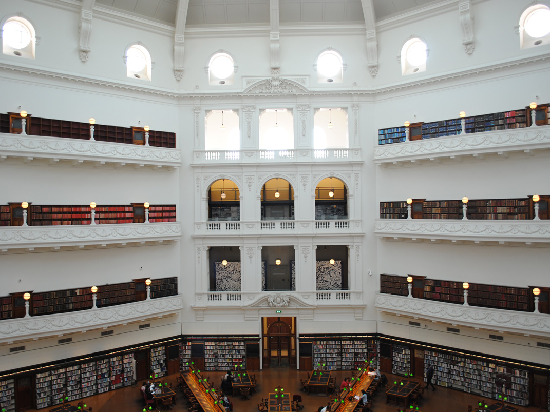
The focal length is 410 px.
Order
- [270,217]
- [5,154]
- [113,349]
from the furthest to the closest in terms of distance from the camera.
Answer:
1. [270,217]
2. [113,349]
3. [5,154]

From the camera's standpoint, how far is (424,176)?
1716 centimetres

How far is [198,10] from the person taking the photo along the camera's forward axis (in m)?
18.2

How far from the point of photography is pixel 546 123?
46.9 feet

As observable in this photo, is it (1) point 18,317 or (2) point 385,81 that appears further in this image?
(2) point 385,81

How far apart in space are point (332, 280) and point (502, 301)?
7.13 metres

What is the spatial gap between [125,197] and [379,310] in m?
12.0

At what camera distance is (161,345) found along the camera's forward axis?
57.8 feet

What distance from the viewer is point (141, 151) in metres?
16.8

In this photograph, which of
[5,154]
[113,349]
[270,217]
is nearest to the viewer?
[5,154]

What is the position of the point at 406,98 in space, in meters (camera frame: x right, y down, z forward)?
(5.70, -4.66, 17.70)

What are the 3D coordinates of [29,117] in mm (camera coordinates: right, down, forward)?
(-9021, -3257, 14853)

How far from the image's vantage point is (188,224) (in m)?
18.5

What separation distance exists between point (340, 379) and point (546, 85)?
13764mm

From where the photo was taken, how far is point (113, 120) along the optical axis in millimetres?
16998

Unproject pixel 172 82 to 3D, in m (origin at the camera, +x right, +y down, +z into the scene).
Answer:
(-4.66, -5.59, 18.46)

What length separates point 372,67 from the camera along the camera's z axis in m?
18.4

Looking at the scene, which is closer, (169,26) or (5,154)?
(5,154)

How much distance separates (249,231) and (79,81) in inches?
365

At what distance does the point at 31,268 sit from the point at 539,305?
18.2 meters

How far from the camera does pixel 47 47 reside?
51.0 feet

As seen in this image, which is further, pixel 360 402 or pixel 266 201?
pixel 266 201

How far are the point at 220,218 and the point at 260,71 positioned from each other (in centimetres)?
756
